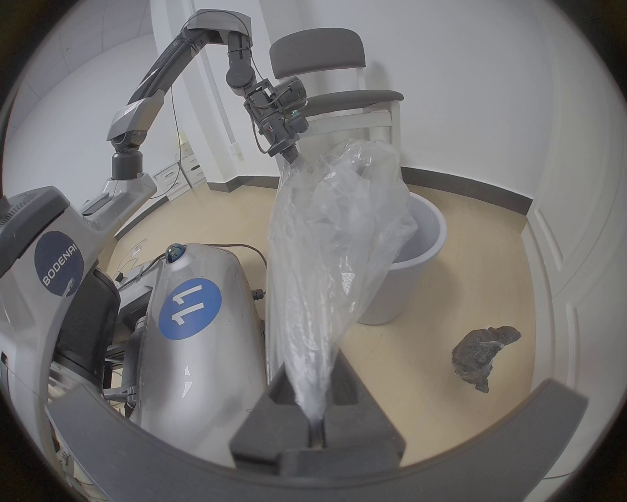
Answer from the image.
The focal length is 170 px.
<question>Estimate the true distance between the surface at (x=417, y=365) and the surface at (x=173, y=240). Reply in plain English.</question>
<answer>My estimate is 1.43 m.</answer>
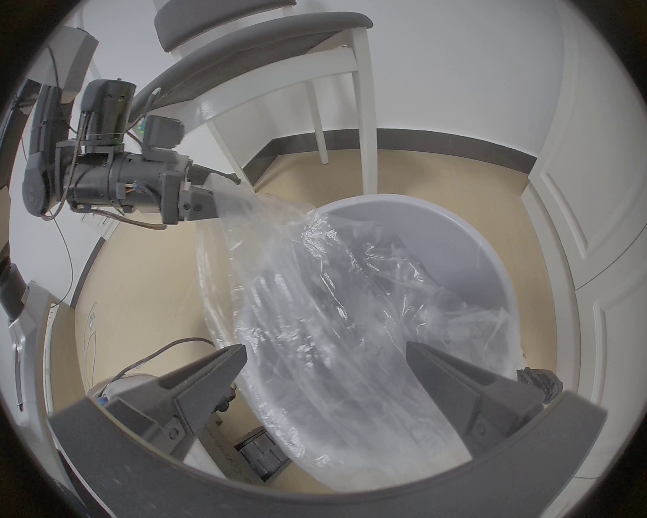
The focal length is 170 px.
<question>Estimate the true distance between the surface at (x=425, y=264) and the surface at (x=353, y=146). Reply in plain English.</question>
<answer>My estimate is 0.70 m.</answer>
